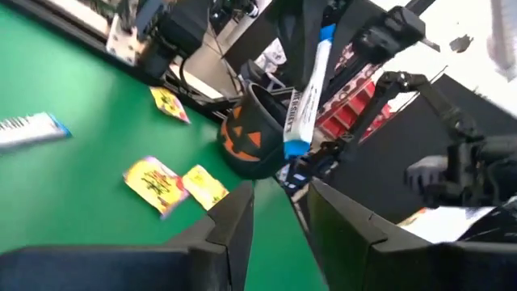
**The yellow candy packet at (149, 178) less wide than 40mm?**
No.

